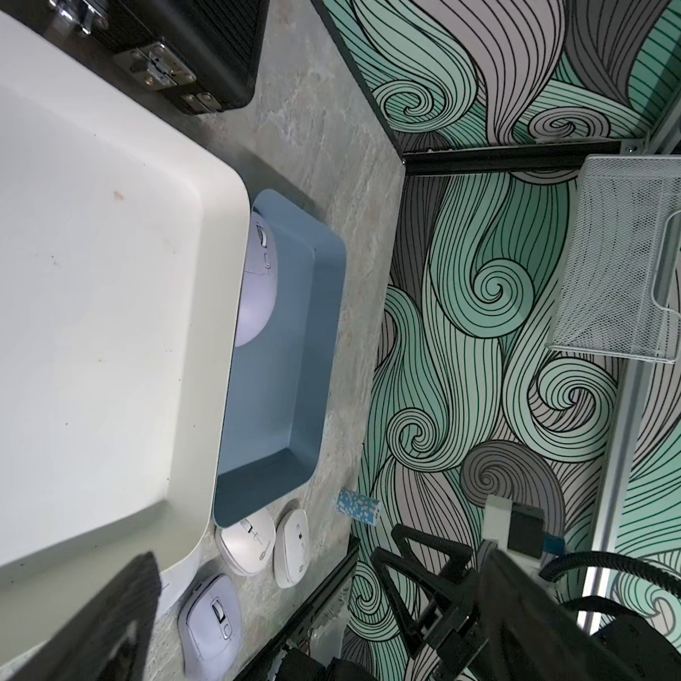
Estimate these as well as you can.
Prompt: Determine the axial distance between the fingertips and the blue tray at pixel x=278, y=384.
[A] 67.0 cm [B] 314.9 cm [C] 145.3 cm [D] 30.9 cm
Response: [D] 30.9 cm

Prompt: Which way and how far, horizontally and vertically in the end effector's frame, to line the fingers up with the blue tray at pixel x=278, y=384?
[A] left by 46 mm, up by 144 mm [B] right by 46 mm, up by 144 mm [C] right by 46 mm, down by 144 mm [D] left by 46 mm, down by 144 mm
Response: [D] left by 46 mm, down by 144 mm

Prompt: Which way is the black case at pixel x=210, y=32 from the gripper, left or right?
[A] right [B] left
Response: [B] left

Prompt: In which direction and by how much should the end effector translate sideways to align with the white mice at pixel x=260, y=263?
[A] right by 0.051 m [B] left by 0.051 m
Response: [B] left by 0.051 m

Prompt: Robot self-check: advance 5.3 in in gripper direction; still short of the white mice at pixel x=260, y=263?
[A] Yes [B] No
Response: [A] Yes

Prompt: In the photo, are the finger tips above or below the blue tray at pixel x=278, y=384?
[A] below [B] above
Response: [A] below

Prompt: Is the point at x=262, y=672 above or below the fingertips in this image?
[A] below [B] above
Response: [A] below

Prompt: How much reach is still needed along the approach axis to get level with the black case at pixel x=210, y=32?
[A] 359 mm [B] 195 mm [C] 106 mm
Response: [B] 195 mm

